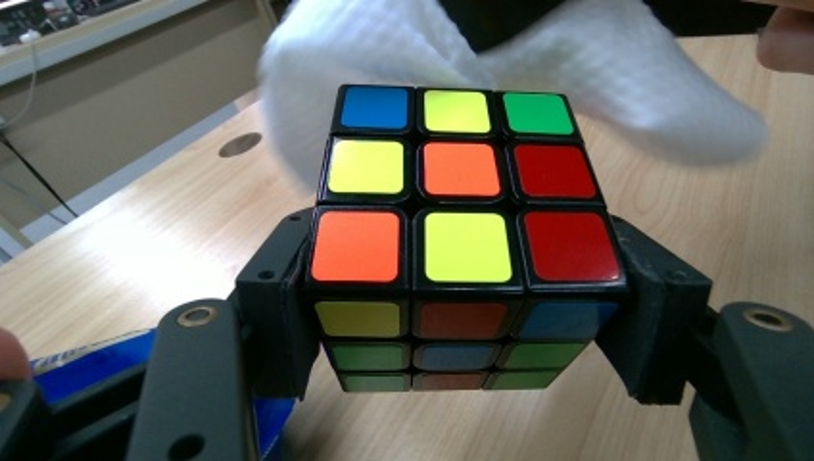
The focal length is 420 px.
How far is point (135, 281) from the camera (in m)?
0.301
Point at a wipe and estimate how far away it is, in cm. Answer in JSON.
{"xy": [598, 52], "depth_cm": 10.9}
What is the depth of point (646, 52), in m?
0.107
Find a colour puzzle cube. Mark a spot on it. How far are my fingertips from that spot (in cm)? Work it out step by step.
Where the fingertips would meet: at (443, 237), depth: about 11.2 cm
Colour puzzle cube: at (465, 271), depth: about 6.7 cm
Ahead = object depth - fingertip depth = 6.7 - 11.2 = -4.5 cm
Right of the fingertips: about 0.0 cm
Down from the fingertips: about 0.5 cm
Total distance = sqrt(ahead^2 + right^2 + down^2) = sqrt((-4.5)^2 + 0.0^2 + 0.5^2) = 4.5 cm
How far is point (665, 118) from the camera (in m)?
0.106
